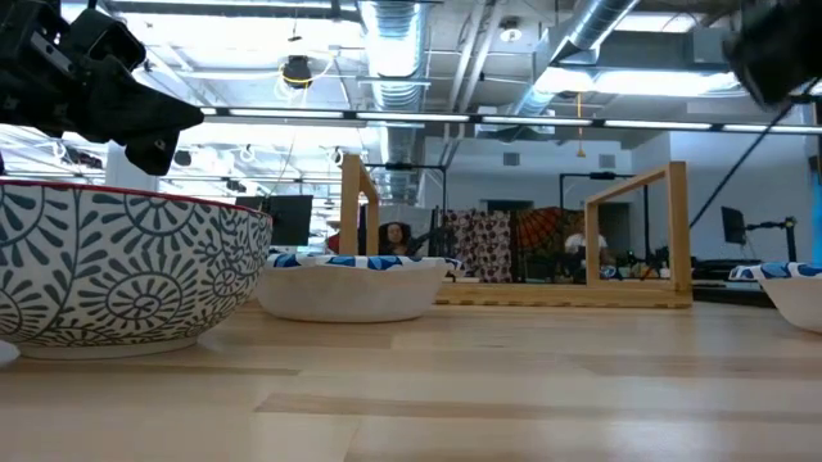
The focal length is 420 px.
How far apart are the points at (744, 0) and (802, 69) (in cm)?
5.7
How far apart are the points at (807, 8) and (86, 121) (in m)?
0.538
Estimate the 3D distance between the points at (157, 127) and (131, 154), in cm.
7.6
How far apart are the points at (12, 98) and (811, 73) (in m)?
0.590
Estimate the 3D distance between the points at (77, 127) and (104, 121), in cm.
3.9
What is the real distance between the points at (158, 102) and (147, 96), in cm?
1.1
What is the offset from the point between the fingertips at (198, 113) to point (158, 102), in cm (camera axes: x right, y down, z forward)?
-2.9, -0.7, -1.2
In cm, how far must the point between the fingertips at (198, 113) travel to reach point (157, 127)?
3.8
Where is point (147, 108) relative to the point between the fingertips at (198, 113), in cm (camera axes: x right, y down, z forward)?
-3.6, 0.0, -1.5
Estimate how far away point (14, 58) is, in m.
0.278
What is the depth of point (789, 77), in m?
0.267
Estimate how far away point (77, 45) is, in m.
0.362
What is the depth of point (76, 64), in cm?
35.3
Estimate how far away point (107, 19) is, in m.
0.370
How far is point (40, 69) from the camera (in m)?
0.314
